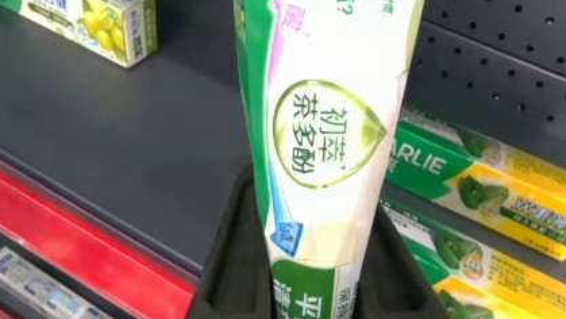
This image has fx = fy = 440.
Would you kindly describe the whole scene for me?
A dark gripper is holding a white and green package with Chinese writing in front of a dark shelf with a red edge. Green and yellow boxes lie on the right, and part of another box with pictures of green fruit is at the upper left. A panel with small holes is visible at the upper right.

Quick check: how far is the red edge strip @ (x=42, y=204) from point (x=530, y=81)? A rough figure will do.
397 millimeters

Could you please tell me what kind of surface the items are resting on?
The items are on a dark grey shelf, like one in a shop display.

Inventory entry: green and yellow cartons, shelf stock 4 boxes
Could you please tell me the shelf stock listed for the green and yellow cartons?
4 boxes

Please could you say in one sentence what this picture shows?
The picture shows a gripper holding a white and green package with Chinese text over a shelf of other boxed products.

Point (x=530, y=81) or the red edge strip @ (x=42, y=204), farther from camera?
point (x=530, y=81)

